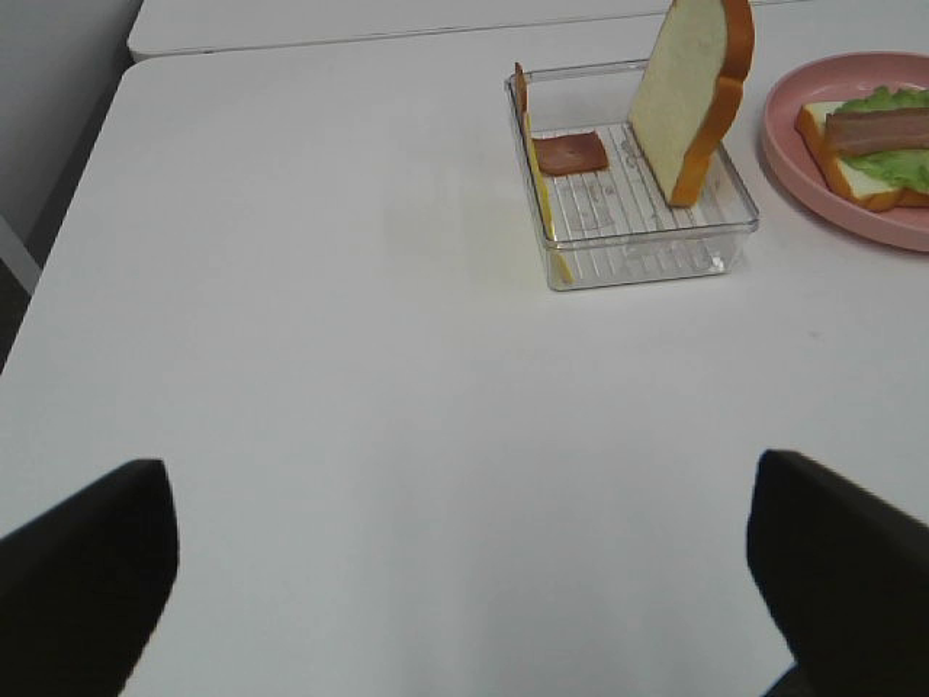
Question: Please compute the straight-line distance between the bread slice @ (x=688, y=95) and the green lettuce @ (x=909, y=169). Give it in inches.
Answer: roughly 6.2 inches

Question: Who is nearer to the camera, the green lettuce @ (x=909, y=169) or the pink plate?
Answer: the green lettuce

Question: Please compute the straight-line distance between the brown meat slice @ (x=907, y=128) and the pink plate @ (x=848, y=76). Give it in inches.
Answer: roughly 3.8 inches

